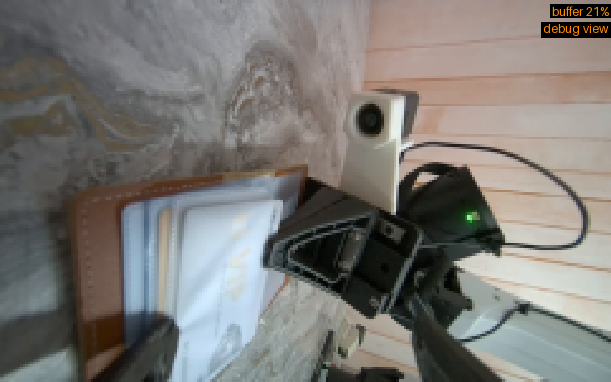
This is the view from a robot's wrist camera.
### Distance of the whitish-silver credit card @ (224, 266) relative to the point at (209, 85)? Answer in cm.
8.2

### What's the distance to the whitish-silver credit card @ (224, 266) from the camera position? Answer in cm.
11.5

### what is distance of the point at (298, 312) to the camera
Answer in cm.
29.2

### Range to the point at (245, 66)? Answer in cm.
14.0

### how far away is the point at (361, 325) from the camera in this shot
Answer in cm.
69.0

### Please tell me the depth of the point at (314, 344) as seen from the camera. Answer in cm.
39.0

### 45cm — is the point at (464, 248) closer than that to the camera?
Yep.

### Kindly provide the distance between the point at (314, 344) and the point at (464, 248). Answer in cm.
27.8

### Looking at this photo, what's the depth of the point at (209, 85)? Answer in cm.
11.4

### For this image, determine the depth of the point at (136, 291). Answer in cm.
8.0

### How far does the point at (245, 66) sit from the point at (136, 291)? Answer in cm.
11.9

